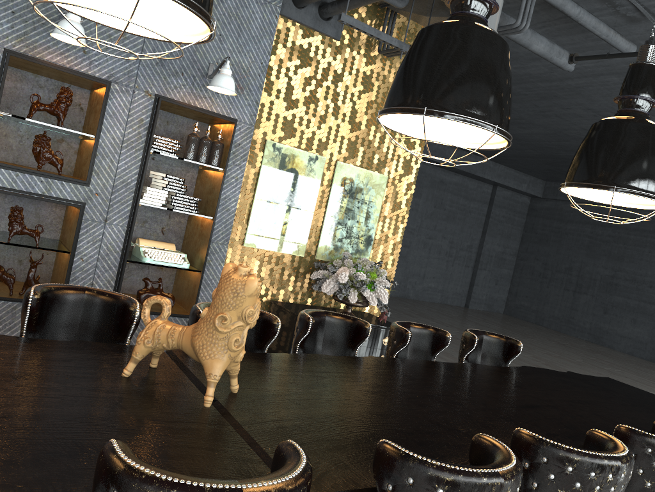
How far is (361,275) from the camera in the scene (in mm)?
5588

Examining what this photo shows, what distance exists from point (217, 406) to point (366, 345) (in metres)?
3.84

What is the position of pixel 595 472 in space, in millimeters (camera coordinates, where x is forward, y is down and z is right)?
(1902, 777, 898)

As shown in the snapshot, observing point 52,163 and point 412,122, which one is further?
point 52,163

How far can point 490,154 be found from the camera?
15.1 metres

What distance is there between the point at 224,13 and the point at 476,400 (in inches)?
149

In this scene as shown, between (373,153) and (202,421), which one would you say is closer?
(202,421)

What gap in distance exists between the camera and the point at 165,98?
474 cm

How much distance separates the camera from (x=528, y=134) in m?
11.8

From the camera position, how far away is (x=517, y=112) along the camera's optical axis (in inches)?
405

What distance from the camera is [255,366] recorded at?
8.71 ft

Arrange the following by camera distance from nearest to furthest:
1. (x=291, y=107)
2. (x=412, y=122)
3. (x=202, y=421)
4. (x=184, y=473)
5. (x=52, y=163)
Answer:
(x=184, y=473), (x=202, y=421), (x=412, y=122), (x=52, y=163), (x=291, y=107)

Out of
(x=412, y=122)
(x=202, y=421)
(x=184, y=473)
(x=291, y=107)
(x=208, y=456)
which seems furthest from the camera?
(x=291, y=107)

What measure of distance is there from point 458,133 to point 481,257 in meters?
15.0

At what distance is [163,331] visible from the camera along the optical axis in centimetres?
216

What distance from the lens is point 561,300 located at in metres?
16.6

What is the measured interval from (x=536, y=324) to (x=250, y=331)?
51.5 ft

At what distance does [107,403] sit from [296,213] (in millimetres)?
4113

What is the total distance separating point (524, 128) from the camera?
448 inches

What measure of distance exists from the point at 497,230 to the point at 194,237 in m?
13.7

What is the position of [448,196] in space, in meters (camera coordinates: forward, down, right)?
(16.36, -1.26, 3.50)

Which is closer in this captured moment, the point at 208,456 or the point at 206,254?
the point at 208,456

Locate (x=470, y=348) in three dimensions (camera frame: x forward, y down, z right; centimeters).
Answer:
(412, 78, 104)
